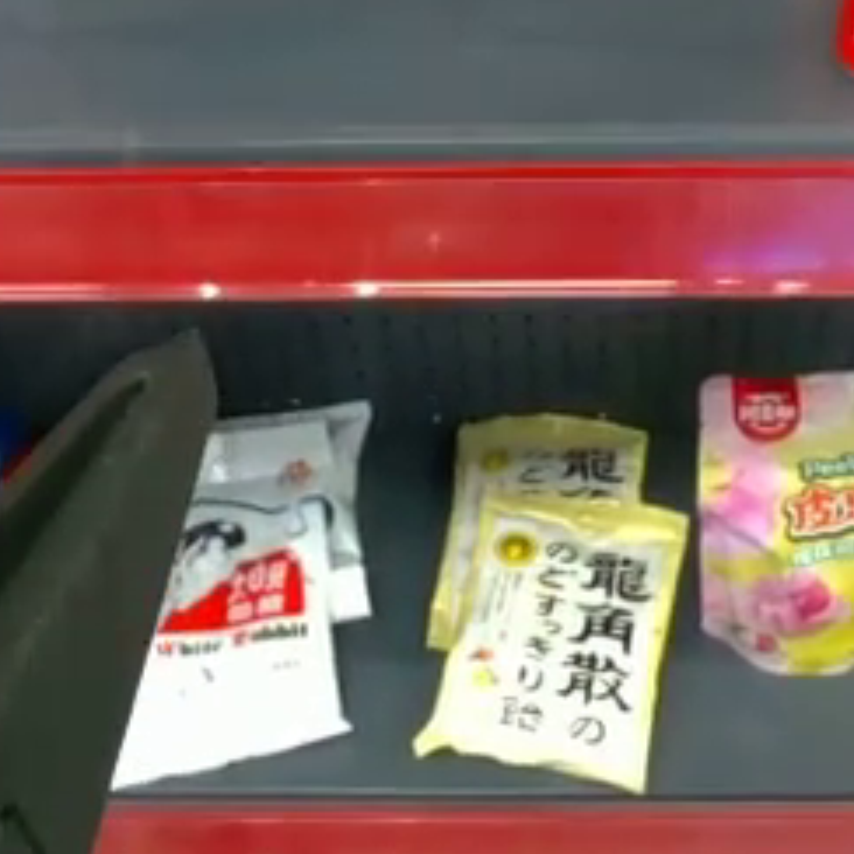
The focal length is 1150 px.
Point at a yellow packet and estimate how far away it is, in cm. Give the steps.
Pixel: (575, 572)
Endpoints: (468, 619), (661, 653)
Size in pixels = √((661 - 468)² + (653 - 619)²) = 196 px
Actual size ≈ 11.9 cm
Depth = focal length × actual size / size in pixels = 1150 × 11.9 / 196 = 69.8 cm
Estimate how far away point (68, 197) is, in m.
0.348
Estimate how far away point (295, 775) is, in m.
0.655
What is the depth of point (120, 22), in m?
0.418
